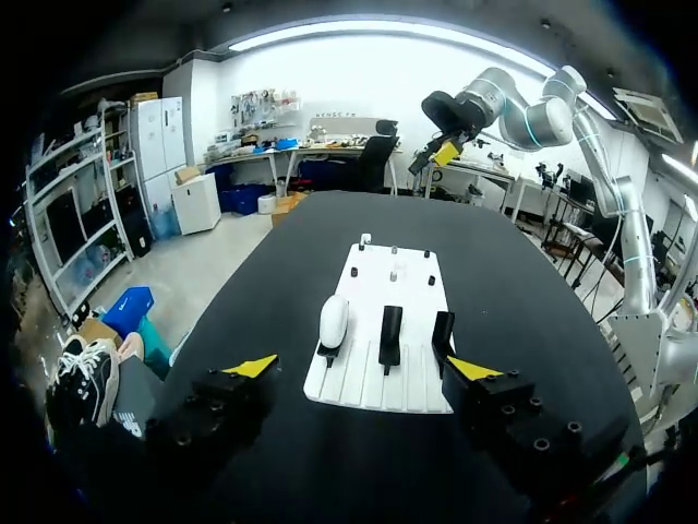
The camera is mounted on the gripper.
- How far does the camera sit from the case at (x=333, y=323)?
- around 216 millimetres
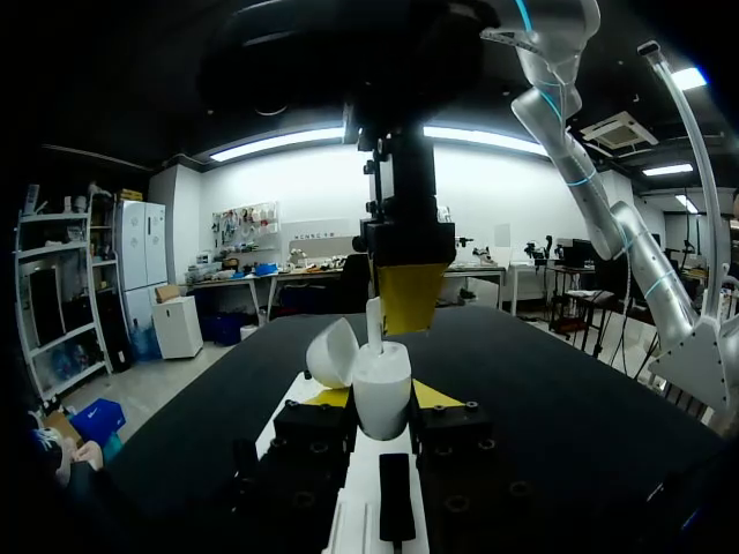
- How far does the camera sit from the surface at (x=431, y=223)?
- around 75 millimetres
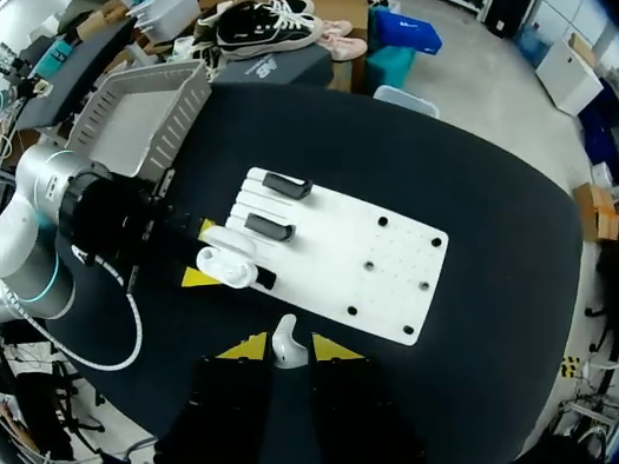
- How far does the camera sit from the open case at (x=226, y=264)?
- around 191 millimetres
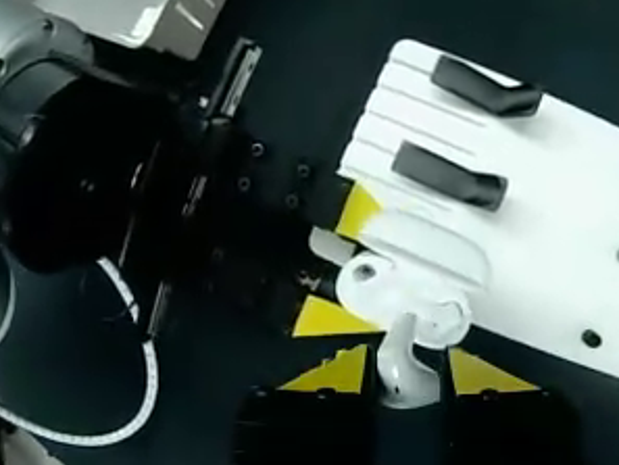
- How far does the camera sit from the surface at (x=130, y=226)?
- around 173 millimetres
